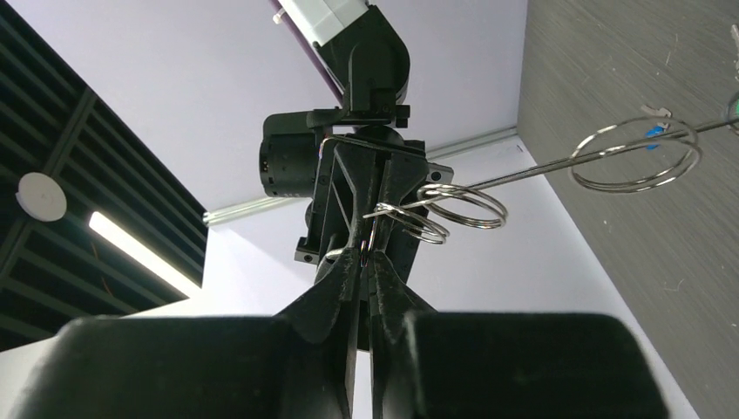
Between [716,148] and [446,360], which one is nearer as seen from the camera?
[446,360]

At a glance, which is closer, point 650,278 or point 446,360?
point 446,360

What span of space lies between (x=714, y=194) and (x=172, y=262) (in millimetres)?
3121

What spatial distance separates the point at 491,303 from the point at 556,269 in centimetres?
16.1

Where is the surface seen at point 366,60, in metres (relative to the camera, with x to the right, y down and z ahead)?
(-0.002, -0.110, 0.274)

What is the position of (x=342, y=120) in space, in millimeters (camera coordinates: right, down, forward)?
(-21, -70, 290)

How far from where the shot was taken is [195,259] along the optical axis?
3094 millimetres

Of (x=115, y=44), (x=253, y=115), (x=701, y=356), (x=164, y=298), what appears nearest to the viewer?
(x=701, y=356)

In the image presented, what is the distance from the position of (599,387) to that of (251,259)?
102.7 cm

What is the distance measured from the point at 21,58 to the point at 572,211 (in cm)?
286.5

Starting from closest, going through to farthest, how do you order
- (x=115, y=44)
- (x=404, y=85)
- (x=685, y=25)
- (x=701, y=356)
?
(x=404, y=85) → (x=685, y=25) → (x=701, y=356) → (x=115, y=44)

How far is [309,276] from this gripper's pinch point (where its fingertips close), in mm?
804

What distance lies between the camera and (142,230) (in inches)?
104.99

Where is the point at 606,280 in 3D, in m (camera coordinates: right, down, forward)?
(0.479, 0.139, 0.754)

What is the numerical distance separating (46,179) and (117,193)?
18.70 inches

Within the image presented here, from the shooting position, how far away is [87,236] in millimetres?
2303

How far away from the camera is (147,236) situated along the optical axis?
8.860 ft

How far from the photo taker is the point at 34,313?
199.1cm

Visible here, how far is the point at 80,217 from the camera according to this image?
89.83 inches

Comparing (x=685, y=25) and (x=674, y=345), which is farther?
(x=674, y=345)

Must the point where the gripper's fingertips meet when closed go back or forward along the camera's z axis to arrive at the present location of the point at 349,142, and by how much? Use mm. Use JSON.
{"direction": "forward", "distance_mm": 53}

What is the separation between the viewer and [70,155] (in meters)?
2.279

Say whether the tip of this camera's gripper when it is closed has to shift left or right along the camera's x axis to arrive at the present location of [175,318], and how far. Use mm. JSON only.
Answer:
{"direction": "left", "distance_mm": 16}

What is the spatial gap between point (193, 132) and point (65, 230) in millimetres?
1900

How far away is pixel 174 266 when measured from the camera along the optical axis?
2.801 metres

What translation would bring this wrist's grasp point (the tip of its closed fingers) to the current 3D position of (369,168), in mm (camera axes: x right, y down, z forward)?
(3, -39, 34)

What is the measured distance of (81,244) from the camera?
2.260 metres
